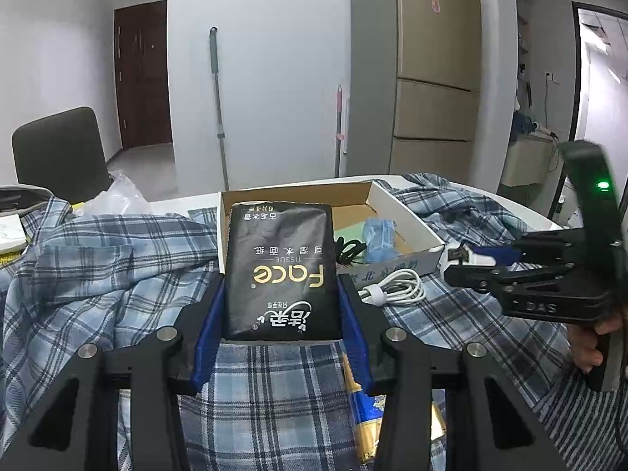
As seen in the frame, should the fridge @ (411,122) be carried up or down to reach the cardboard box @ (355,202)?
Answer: down
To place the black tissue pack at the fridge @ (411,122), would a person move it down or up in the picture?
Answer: up
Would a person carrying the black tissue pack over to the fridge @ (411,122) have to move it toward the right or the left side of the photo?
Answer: right
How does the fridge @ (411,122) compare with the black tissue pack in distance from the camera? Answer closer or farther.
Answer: farther
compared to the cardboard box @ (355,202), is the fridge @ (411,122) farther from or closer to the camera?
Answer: farther
